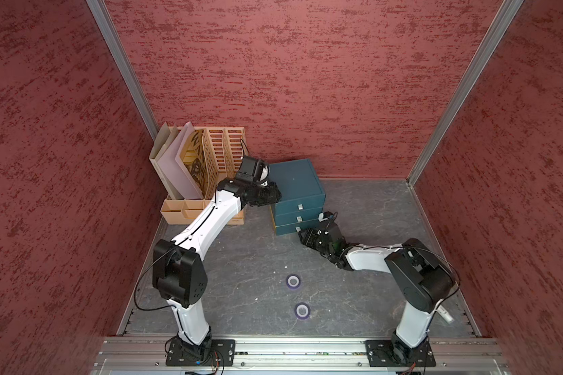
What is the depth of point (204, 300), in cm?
86.3
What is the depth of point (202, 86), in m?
0.907
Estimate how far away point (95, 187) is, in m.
0.733
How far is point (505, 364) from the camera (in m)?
0.752
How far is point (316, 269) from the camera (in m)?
0.936
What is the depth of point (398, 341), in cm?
66.6
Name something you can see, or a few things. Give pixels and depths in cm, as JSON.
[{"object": "lilac folder", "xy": [166, 161], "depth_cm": 90.1}, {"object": "aluminium base rail", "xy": [257, 354], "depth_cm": 76.9}, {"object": "beige cardboard folder", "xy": [166, 135], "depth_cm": 97.5}, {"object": "yellow illustrated book", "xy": [191, 157], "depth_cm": 98.7}]
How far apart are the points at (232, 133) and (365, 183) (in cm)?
68.3
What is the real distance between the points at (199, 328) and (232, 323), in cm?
21.0
